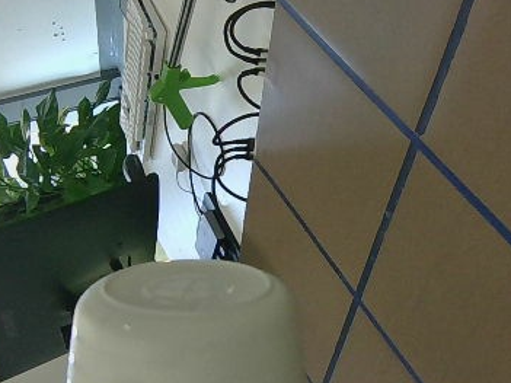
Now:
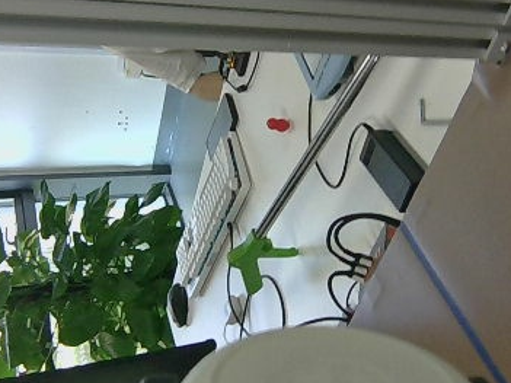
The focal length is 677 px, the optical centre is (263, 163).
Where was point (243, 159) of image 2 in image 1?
[154, 8]
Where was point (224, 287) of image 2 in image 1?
[166, 137]
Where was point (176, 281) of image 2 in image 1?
[128, 152]
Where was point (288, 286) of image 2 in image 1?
[218, 113]
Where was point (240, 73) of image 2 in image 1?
out of view
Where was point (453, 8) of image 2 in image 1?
out of view
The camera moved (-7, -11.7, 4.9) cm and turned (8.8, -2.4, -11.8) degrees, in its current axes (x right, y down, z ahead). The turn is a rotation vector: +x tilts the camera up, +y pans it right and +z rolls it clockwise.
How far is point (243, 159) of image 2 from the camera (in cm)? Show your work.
Match in image 1: (154, 8)
Lens distortion: small
With the camera's turn undone = (154, 8) rotated by (-8.8, 2.4, 11.8) degrees = (208, 99)
Disparity in y = 99 - 159 = -60 px
Pixels from centre = 99 - 163 = -64 px
Depth = (focal length * move down - pixels from centre * move ahead) / disparity = (677 * (-11.7) - (-64) * 4.9) / (-60) = (-7920.9 - (-313.6)) / (-60) = -7607.3 / (-60) = 126.8 cm
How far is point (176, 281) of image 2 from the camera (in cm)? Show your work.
Match in image 1: (128, 152)
Lens distortion: small
With the camera's turn undone = (128, 152) rotated by (-8.8, 2.4, 11.8) degrees = (151, 231)
Disparity in y = 231 - 281 = -50 px
Pixels from centre = 231 - 163 = 68 px
Depth = (focal length * move down - pixels from centre * move ahead) / disparity = (677 * (-11.7) - 68 * 4.9) / (-50) = (-7920.9 - 333.2) / (-50) = -8254.1 / (-50) = 165.1 cm
